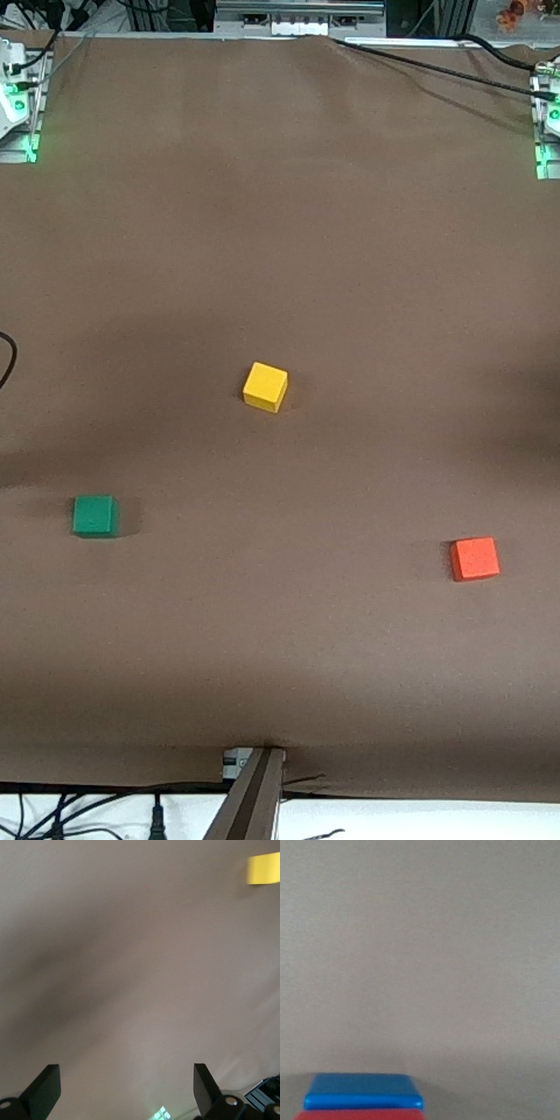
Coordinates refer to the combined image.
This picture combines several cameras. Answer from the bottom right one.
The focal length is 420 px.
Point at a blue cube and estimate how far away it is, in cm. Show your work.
Position in the image: (363, 1091)
Edges: (307, 1092), (416, 1092)
Size in pixels = 416 − 307 = 109 px
Physical size ≈ 4.6 cm
Distance from the camera = focal length × physical size / size in pixels = 420 × 4.6 / 109 = 17.7 cm
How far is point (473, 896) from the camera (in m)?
0.21
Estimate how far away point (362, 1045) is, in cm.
21.5
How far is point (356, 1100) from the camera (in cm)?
16.7
